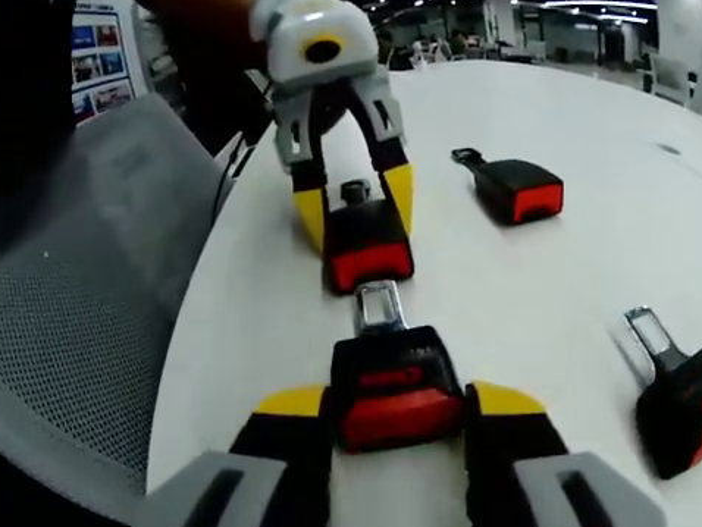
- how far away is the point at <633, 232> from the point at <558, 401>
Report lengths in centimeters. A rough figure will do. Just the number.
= 16
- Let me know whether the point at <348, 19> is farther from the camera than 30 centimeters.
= No.
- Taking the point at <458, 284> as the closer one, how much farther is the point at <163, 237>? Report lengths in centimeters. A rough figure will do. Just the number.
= 10
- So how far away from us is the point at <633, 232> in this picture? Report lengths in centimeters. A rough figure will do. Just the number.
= 16
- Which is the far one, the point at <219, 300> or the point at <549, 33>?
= point at <549, 33>
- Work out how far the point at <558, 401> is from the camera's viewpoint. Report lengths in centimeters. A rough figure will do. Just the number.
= 10
